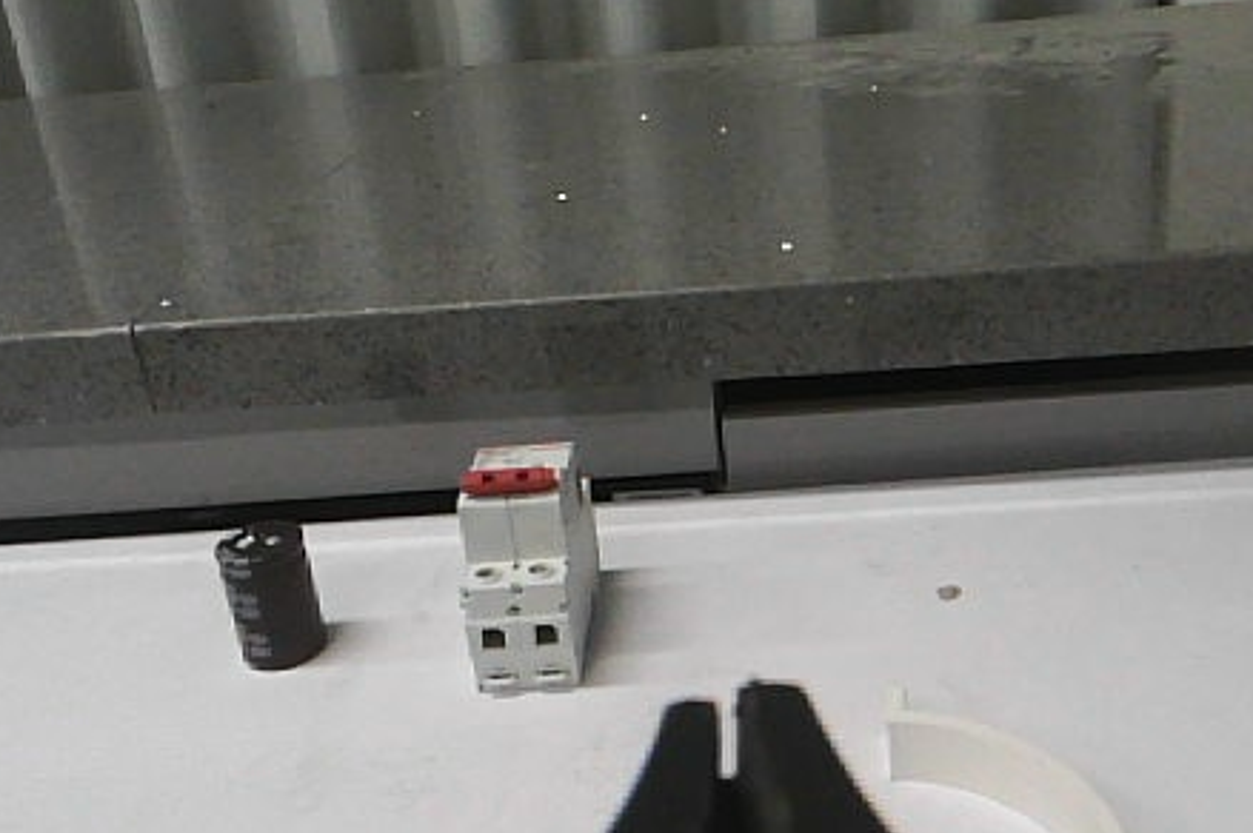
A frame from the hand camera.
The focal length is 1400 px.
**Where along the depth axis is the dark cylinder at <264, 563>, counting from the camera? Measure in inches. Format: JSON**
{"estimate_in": 19.2}

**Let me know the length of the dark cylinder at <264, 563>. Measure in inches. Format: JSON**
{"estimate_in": 2.0}

